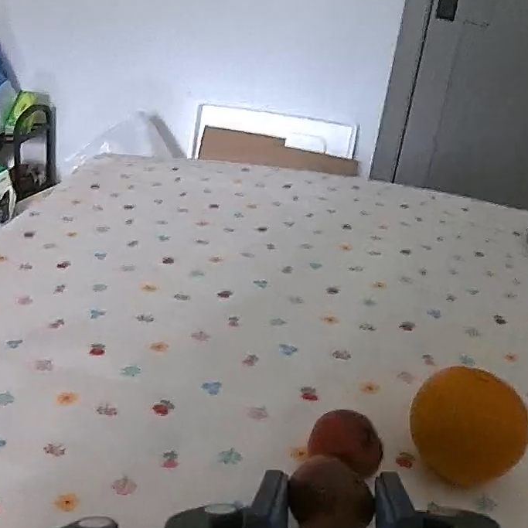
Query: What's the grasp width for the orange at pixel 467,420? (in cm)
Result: roughly 4 centimetres
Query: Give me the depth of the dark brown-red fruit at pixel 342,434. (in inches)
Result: roughly 7 inches
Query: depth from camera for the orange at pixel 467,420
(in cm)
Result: roughly 18 centimetres
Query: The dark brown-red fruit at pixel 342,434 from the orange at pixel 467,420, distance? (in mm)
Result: roughly 41 millimetres
